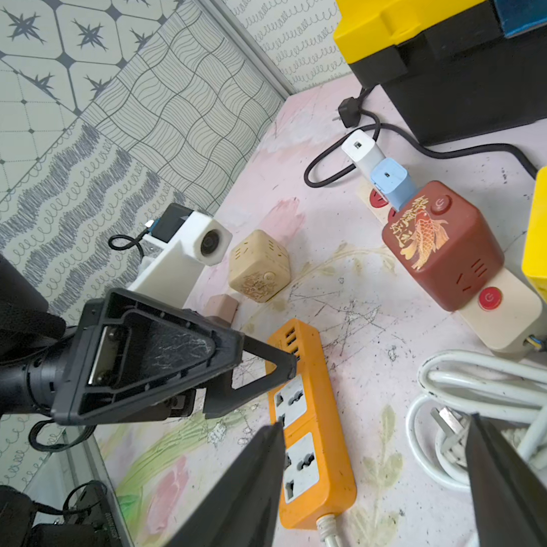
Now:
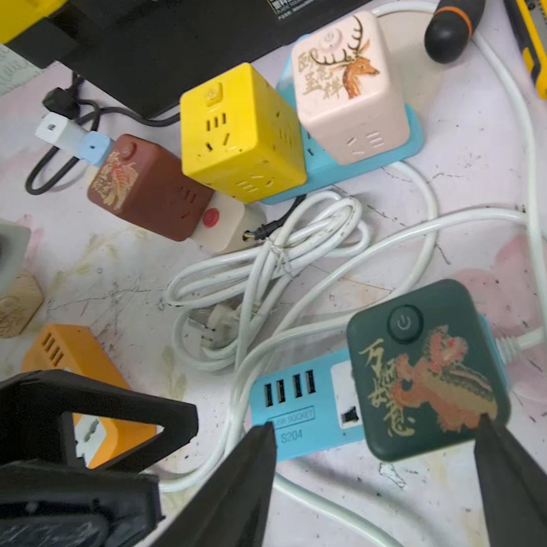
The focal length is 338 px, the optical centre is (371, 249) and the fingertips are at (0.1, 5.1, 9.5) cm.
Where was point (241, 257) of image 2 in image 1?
[529, 375]
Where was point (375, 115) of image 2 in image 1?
out of view
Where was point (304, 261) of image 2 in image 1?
out of view
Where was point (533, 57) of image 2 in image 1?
out of view
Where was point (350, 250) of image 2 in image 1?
out of view
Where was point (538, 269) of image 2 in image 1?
out of view
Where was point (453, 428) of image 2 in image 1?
out of view
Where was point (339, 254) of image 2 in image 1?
out of view
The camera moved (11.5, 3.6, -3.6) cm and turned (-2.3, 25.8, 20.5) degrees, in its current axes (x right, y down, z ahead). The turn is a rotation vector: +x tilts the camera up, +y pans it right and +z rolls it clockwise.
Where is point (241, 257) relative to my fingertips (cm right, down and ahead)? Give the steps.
In image 1: (529, 375)
Lens distortion: small
With the camera's turn undone = (529, 375) rotated by (2.3, -25.8, -20.5) degrees = (395, 316)
Shift in x = 395 - 241 = 154 px
Pixels from centre = 395 - 371 = 24 px
Depth = (focal length × move right - pixels from centre × move ahead) / shift = (338 × 11.5 - 24 × (-3.6)) / 154 = (3887 - (-86.4)) / 154 = 3973.4 / 154 = 25.8 cm
Right of the camera = (x - centre x) × depth / focal length = (241 - 371) × 25.8 / 338 = -9.9 cm
Down from the camera = (y - centre y) × depth / focal length = (257 - 249) × 25.8 / 338 = 0.6 cm
From the fingertips = (right, down, depth) - fingertips = (-9.9, 0.6, 25.8) - (0.1, 5.1, 9.5) = (-10.0, -4.5, 16.3) cm
Between the fingers? no
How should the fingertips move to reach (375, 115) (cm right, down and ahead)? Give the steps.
In image 1: out of view, so can't triangulate
Estimated depth ≈ 19.6 cm
Right of the camera ≈ 0.2 cm
Down from the camera ≈ -7.2 cm
From the fingertips = (right, down, depth) - fingertips = (0.2, -7.2, 19.6) - (0.1, 5.1, 9.5) = (0.1, -12.3, 10.1) cm
Between the fingers? no
